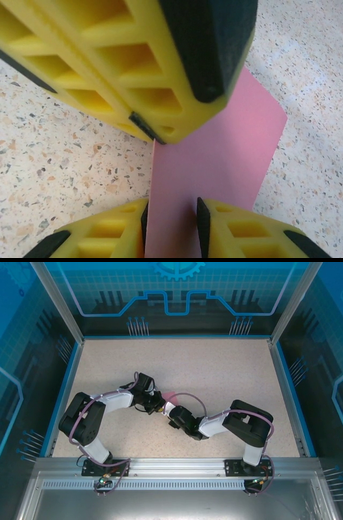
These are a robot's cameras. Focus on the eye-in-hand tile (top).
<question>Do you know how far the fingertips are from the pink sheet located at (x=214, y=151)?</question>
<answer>4 centimetres</answer>
